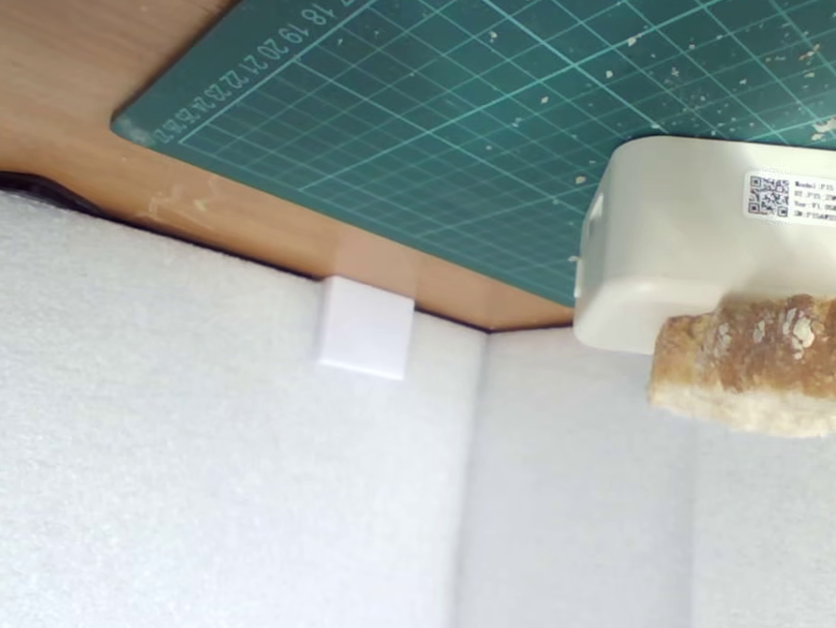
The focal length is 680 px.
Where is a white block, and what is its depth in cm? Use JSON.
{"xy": [364, 335], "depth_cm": 51.9}
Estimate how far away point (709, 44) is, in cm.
19.9
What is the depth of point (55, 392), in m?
0.398
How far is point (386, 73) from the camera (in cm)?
23.6
